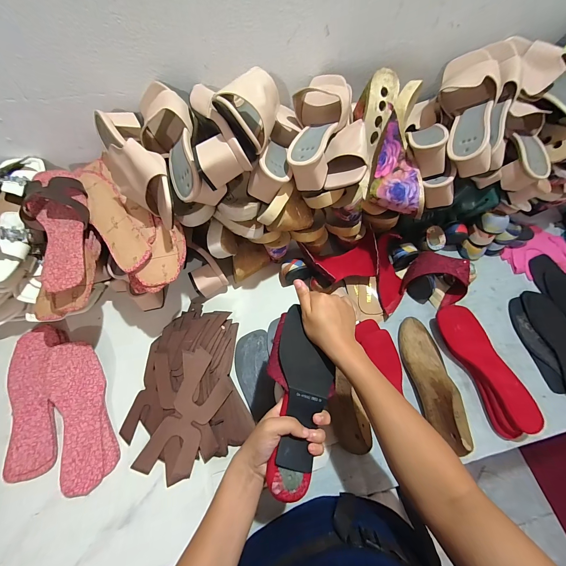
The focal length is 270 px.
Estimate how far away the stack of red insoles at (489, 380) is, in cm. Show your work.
Edges: (451, 304), (526, 434)
True size ≈ 28.5 cm
Size in pixels = √((526 − 451)² + (434 − 304)²) = 150 px
Depth = focal length × true size / size in pixels = 270 × 28.5 / 150 = 51.3 cm
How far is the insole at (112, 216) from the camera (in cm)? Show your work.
Edges: (79, 168), (141, 266)
True size ≈ 19.3 cm
Size in pixels = √((141 − 79)² + (266 − 168)²) = 116 px
Depth = focal length × true size / size in pixels = 270 × 19.3 / 116 = 44.9 cm
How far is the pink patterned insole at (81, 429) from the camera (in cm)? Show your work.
Edges: (67, 341), (87, 495)
True size ≈ 26.5 cm
Size in pixels = √((87 − 67)² + (495 − 341)²) = 155 px
Depth = focal length × true size / size in pixels = 270 × 26.5 / 155 = 46.2 cm
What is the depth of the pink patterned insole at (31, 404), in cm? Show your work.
Edges: (40, 324), (26, 480)
True size ≈ 27.4 cm
Size in pixels = √((40 − 26)² + (480 − 324)²) = 157 px
Depth = focal length × true size / size in pixels = 270 × 27.4 / 157 = 47.1 cm
